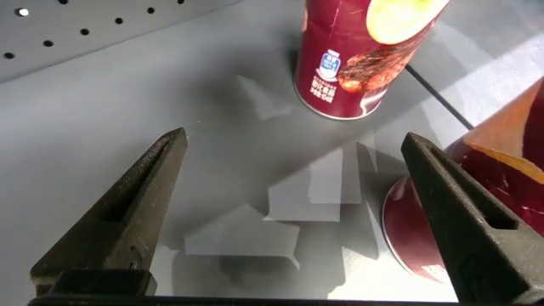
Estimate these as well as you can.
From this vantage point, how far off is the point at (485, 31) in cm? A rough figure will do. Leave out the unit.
25
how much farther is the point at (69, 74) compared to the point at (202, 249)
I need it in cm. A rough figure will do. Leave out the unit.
4
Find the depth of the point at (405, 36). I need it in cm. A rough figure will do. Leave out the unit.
13
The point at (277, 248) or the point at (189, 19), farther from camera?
point at (189, 19)
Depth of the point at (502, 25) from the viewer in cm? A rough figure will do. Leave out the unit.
25
